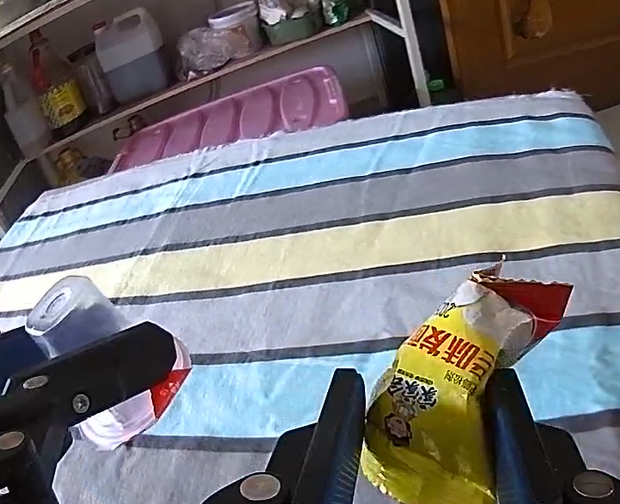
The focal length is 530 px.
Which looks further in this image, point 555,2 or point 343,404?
point 555,2

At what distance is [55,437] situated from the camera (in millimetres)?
108

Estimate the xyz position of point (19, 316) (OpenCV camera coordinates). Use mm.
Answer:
(-240, 50, 383)

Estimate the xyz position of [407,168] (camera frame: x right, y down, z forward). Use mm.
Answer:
(66, -58, 358)

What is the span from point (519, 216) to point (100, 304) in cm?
22.4

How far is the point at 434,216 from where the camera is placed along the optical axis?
305mm

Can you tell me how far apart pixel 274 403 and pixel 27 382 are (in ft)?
0.451

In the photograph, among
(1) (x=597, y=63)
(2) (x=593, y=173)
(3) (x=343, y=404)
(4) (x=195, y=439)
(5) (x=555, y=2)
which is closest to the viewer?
(3) (x=343, y=404)

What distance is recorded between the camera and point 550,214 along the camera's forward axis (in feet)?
0.891

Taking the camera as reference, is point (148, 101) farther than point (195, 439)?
Yes

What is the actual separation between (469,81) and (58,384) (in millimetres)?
1253

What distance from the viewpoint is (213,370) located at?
0.876 ft

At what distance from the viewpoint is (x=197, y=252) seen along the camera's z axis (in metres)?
0.361

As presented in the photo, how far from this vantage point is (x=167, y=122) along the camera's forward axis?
1246 millimetres

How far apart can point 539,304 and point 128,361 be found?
0.109m

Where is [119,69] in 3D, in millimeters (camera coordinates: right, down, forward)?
(-490, -442, 1208)

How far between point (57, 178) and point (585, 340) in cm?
144.3

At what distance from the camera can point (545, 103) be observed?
0.372 metres

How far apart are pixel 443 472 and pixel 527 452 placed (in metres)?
0.025

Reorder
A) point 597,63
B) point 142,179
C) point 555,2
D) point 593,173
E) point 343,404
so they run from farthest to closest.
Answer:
point 597,63
point 555,2
point 142,179
point 593,173
point 343,404

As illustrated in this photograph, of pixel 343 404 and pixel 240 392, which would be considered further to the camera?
pixel 240 392

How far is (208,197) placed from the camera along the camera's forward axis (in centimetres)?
42.1

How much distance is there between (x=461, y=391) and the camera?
0.331 ft
